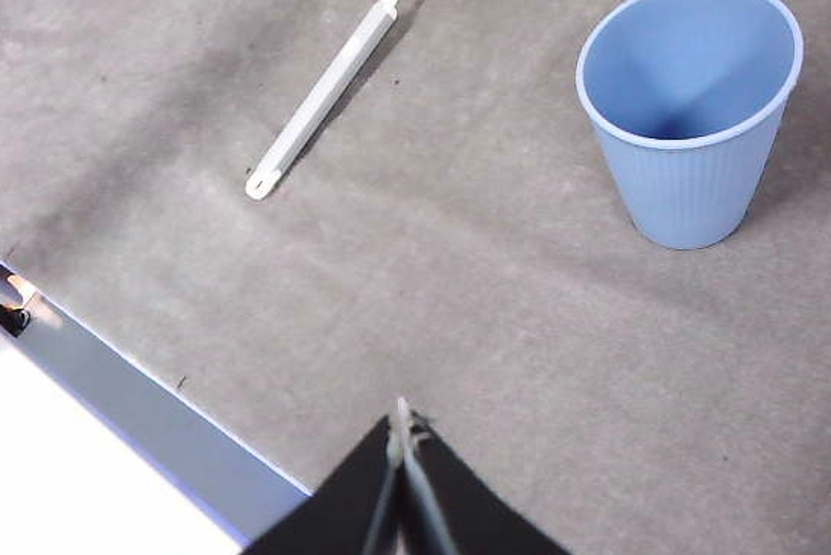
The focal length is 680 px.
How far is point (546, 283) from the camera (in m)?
0.37
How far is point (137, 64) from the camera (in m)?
0.57
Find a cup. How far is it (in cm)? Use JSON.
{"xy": [688, 70], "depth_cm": 31.8}
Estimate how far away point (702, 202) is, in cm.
30.0
